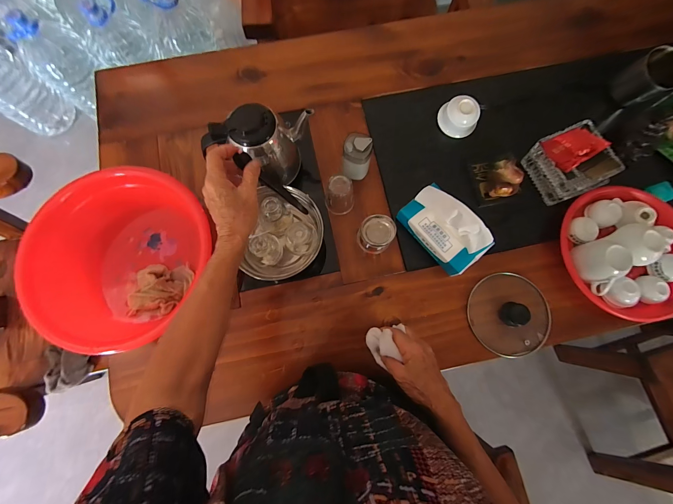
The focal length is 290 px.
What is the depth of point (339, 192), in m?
0.523
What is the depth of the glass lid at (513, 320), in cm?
52.0
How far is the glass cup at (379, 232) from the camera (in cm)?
53.7
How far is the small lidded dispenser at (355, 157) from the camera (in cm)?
56.0
